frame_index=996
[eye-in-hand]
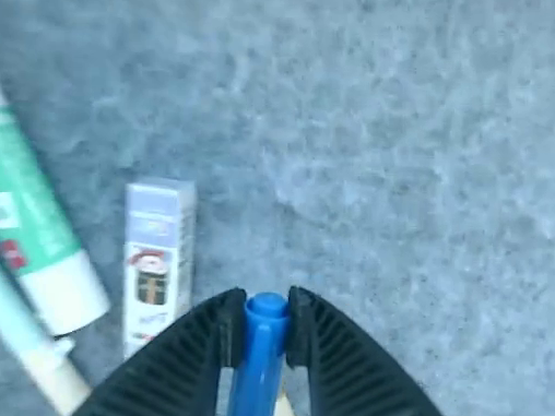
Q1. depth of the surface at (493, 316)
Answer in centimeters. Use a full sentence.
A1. The camera sees the surface at (493, 316) at a depth of 15.5 centimetres.

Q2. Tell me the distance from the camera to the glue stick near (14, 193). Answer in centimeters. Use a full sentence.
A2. The glue stick near (14, 193) sits 14.4 centimetres from the camera.

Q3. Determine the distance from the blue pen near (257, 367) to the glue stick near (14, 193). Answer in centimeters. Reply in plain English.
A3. Straight-line distance, the blue pen near (257, 367) to the glue stick near (14, 193): 8.6 centimetres.

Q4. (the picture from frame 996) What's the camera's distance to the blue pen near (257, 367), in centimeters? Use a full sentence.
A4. From where the picture was taken, the blue pen near (257, 367) is about 11.7 centimetres away.

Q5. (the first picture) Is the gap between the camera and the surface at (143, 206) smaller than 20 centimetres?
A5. Yes.

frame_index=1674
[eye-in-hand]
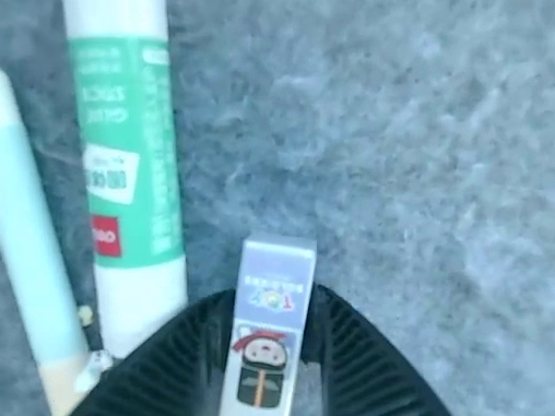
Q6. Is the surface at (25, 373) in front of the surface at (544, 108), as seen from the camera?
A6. No.

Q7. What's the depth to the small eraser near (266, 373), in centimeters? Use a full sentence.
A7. The distance from the camera to the small eraser near (266, 373) is 10.9 centimetres.

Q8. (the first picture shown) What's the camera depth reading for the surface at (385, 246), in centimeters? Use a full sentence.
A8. The surface at (385, 246) has a depth from the camera of 15.3 centimetres.

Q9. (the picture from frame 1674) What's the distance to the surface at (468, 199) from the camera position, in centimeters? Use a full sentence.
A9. The distance from the camera to the surface at (468, 199) is 11.3 centimetres.

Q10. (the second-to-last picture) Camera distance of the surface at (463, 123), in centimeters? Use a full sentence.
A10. The surface at (463, 123) lies at roughly 14.0 centimetres from the camera.

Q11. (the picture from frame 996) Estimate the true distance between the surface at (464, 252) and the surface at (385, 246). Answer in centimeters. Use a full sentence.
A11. The surface at (464, 252) and the surface at (385, 246) sit about 2.4 centimetres from each other.

